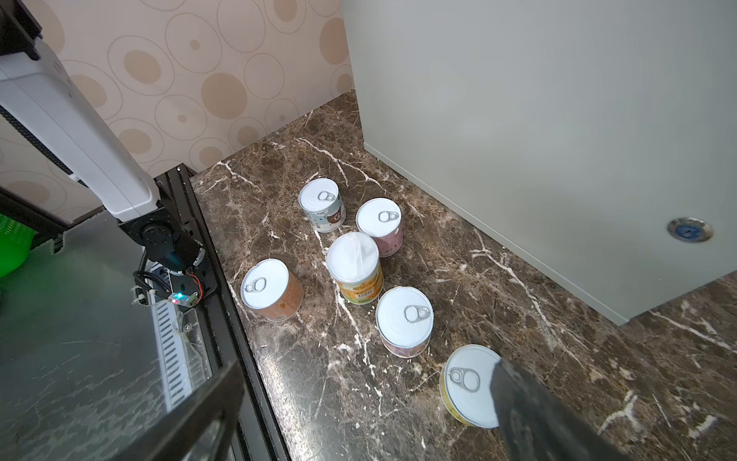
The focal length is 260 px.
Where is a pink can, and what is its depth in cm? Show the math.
Pixel: (380, 213)
Edges: (367, 201), (400, 246)
Size in the image = sqrt((400 - 367)**2 + (246 - 201)**2) = 56 px
Real size ~ 9.1 cm
Distance from the camera = focal length * real size / size in the image = 260 * 9.1 / 56 = 42.2 cm
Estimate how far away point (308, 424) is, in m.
0.337
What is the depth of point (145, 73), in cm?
54.2
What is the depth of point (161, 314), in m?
0.449
